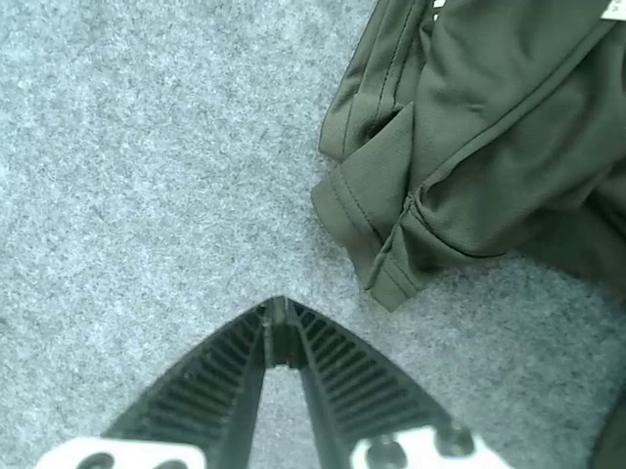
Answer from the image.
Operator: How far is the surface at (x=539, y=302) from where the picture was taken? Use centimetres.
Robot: Somewhere near 22.1 cm.
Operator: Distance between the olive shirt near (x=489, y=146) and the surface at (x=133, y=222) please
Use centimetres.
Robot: Approximately 17.5 cm.
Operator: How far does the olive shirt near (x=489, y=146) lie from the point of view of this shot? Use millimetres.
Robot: Its depth is about 183 mm.
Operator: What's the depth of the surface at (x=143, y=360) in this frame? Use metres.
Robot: Maybe 0.236 m.
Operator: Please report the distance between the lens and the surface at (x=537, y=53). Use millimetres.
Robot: Depth: 173 mm.
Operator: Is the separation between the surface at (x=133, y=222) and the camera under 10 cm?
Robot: nope
